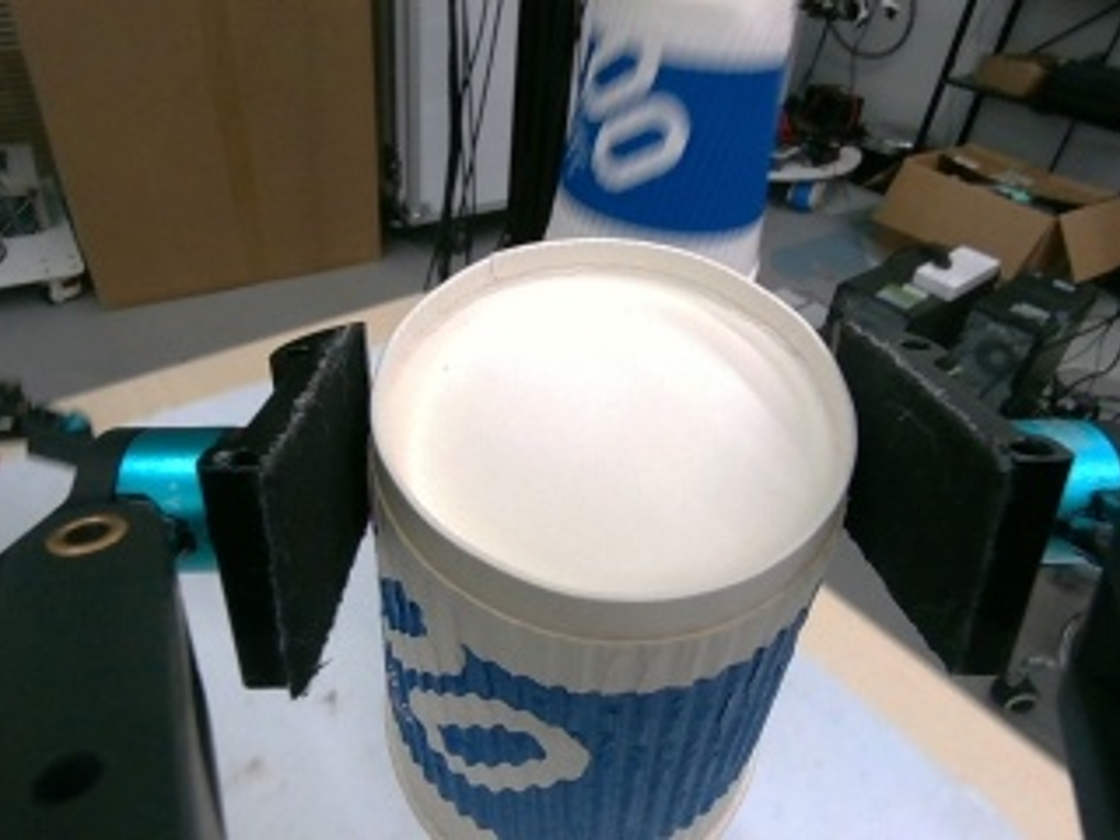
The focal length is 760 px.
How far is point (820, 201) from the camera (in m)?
2.81
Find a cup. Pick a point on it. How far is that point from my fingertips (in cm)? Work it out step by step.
Where the fingertips would meet: at (599, 462), depth ≈ 11.2 cm
Cup: at (603, 540), depth ≈ 8.3 cm
Forward = object depth − fingertip depth = 8.3 − 11.2 = -2.9 cm
Right of the fingertips ≈ -0.2 cm
Down from the fingertips ≈ 0.7 cm
Total distance = √(forward² + right² + down²) = √((-2.9)² + (-0.2)² + 0.7²) = 3.0 cm
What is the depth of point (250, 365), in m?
0.68
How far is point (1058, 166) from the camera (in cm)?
263.0
